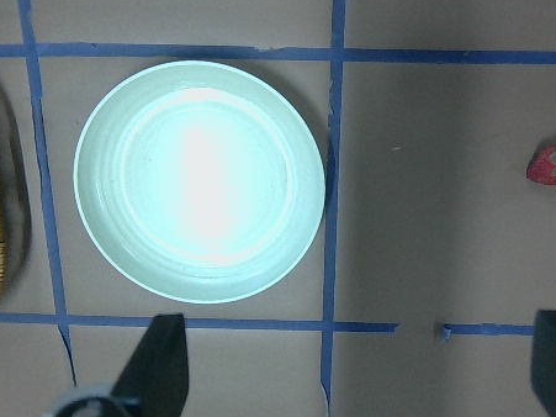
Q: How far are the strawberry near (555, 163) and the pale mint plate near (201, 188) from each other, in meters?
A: Estimated: 0.28 m.
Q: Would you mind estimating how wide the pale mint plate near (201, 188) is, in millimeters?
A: It's about 197 mm across.
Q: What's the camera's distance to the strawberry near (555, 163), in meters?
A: 0.44 m.
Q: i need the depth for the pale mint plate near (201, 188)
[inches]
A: Roughly 19 in from the viewpoint.
